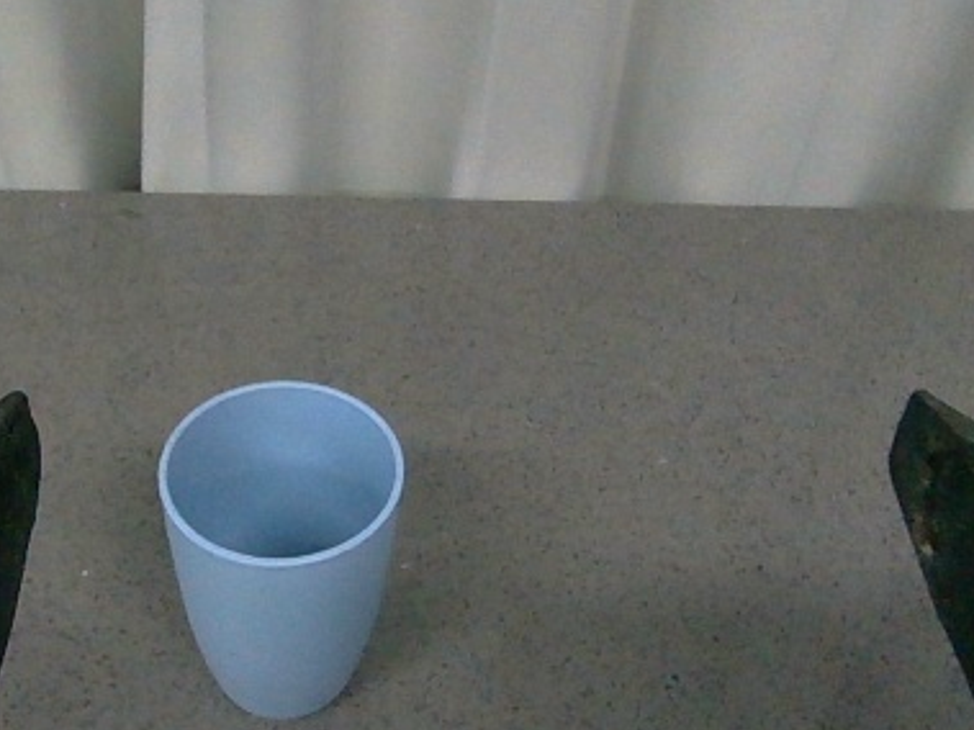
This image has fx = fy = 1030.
> How far do I need to slide sideways to line up with the blue cup at column 283, row 471 (metres)?
left by 0.036m
> remaining TCP advance to the blue cup at column 283, row 471 (metres)?
around 0.203m
